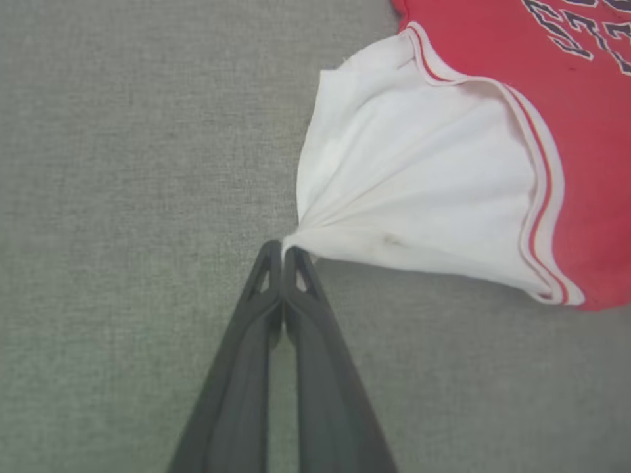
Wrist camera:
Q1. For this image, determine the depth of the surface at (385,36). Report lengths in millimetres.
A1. 206 mm

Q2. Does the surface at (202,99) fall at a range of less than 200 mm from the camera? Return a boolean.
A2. True

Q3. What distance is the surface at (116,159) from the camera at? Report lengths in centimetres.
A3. 15.2 cm

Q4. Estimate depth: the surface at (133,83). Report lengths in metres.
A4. 0.172 m

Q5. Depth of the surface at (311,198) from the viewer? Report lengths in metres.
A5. 0.152 m

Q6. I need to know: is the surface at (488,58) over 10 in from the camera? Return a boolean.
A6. False

